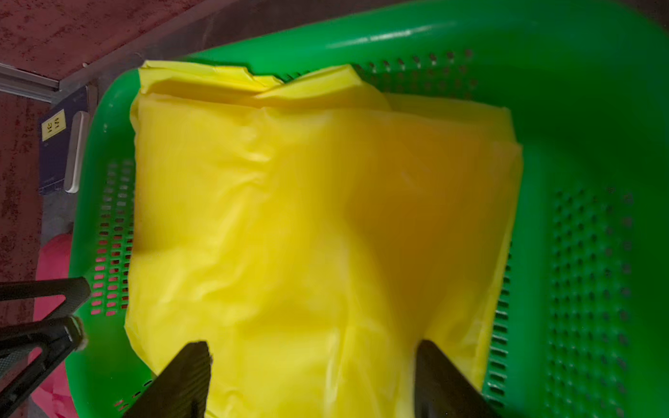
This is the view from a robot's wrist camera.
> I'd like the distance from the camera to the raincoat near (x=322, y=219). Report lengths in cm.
15.7 cm.
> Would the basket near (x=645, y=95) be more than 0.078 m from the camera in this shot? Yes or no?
Yes.
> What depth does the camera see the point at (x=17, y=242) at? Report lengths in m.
0.545 m.
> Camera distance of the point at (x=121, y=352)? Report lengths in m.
0.286 m.
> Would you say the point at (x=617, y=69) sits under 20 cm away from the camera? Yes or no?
Yes.
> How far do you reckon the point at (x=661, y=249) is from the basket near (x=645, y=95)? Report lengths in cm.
4.3 cm.
